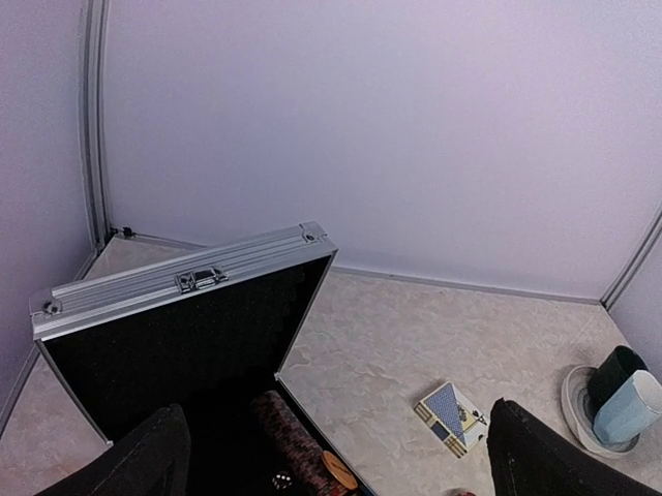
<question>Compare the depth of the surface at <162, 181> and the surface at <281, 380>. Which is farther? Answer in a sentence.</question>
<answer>I'd go with the surface at <162, 181>.</answer>
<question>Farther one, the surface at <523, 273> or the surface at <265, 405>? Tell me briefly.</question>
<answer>Farther: the surface at <523, 273></answer>
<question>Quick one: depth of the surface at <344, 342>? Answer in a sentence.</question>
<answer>That's 50.3 centimeters.</answer>
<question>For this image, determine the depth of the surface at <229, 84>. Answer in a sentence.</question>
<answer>The surface at <229, 84> sits about 46.6 centimeters away.</answer>
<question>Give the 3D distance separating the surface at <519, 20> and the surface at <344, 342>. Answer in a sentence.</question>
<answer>My estimate is 54.8 centimeters.</answer>
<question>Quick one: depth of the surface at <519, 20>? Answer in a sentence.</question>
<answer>Its depth is about 42.2 centimeters.</answer>
